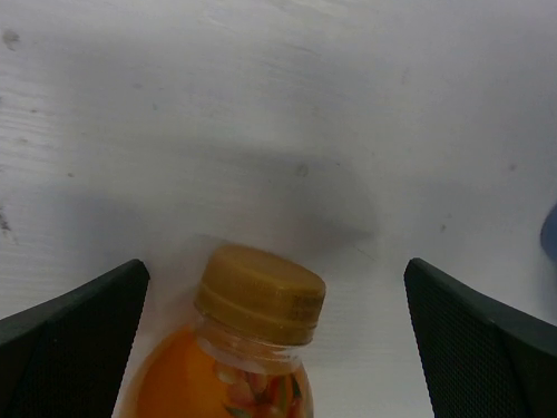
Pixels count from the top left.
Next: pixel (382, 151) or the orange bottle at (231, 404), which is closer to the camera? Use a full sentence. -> The nearer to the camera, of pixel (382, 151) and the orange bottle at (231, 404), is the orange bottle at (231, 404).
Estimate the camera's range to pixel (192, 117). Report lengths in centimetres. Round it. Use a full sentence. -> From the viewpoint of this photo, pixel (192, 117) is 14 cm away.
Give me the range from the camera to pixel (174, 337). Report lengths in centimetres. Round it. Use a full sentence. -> In this image, the depth of pixel (174, 337) is roughly 14 cm.
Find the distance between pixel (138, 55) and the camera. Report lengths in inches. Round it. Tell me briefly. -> Pixel (138, 55) sits 5 in from the camera.
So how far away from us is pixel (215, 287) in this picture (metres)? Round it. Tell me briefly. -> Along the camera's viewing axis, pixel (215, 287) is 0.14 m out.
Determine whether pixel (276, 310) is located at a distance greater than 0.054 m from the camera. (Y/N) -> Y
